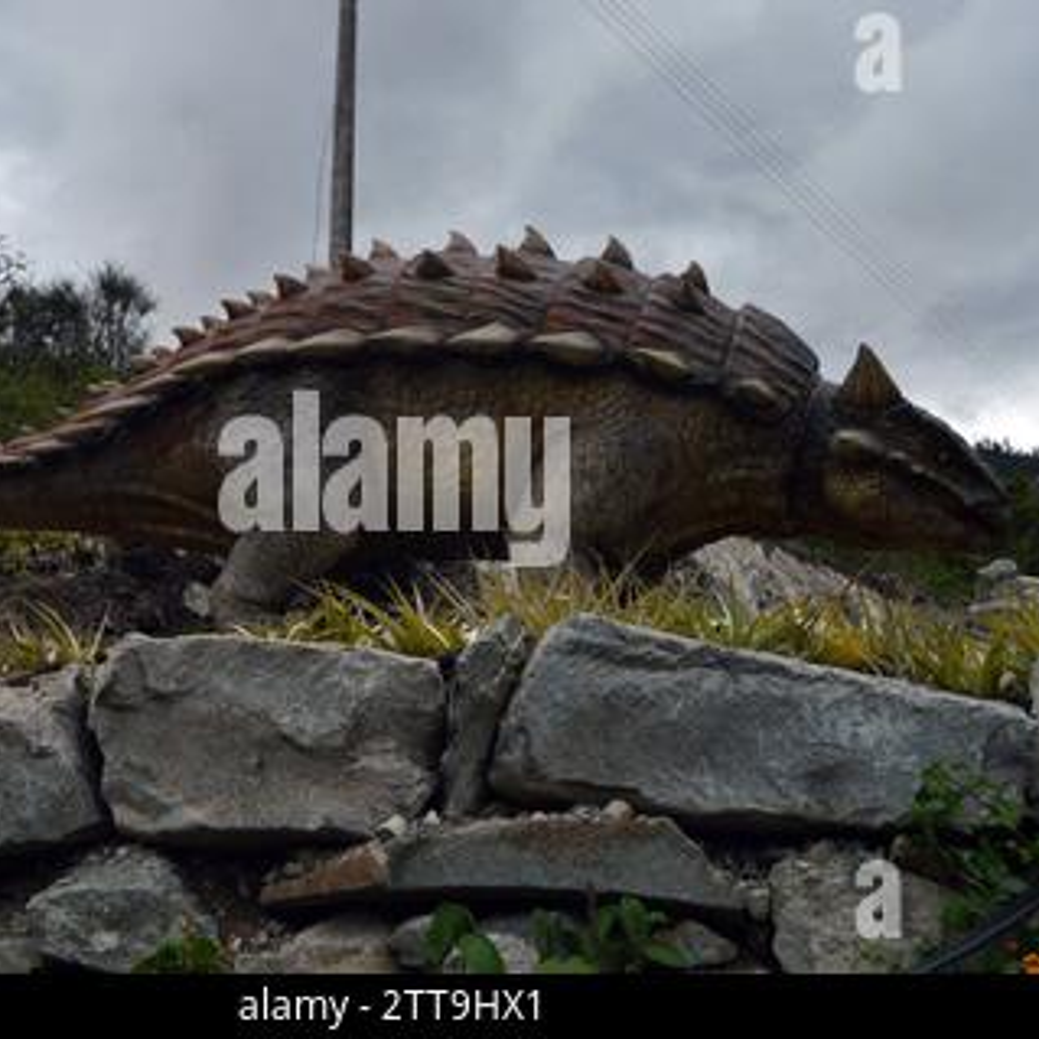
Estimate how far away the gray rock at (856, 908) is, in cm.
355.9
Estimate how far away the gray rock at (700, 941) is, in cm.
360.2
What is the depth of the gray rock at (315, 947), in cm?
372.1
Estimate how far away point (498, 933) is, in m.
3.648
